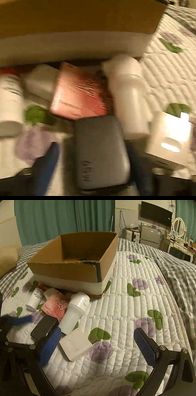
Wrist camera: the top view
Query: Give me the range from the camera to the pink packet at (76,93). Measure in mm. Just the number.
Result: 139
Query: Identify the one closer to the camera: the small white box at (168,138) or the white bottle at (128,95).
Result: small white box
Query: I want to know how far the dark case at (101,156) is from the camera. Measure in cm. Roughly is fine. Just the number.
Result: 10
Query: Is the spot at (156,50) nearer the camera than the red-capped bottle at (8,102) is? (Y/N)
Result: N
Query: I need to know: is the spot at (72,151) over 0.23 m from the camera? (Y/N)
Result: N
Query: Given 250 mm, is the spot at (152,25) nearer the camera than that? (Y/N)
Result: Y
